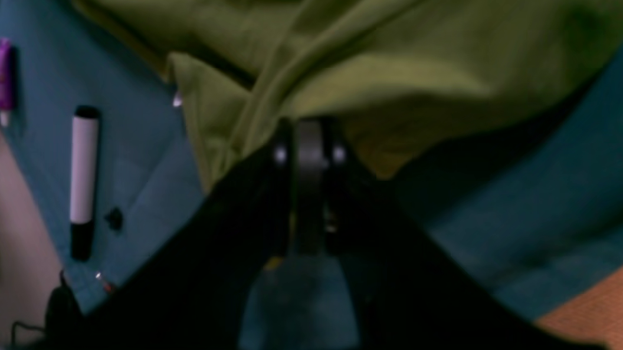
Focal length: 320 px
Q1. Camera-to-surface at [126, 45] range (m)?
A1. 0.224m

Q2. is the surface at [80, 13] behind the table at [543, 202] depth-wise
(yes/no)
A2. Yes

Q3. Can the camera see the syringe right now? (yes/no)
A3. No

